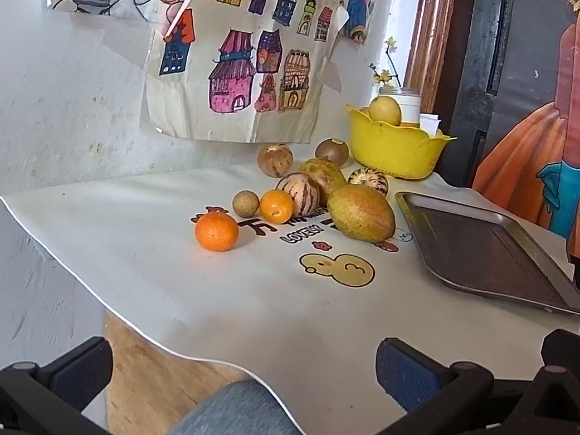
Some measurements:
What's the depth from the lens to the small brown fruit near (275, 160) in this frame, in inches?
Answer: 21
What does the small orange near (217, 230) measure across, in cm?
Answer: 3
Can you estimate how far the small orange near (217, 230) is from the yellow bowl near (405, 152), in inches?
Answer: 19
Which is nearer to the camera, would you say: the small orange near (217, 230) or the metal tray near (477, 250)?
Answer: small orange
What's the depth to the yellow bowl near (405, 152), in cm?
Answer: 66
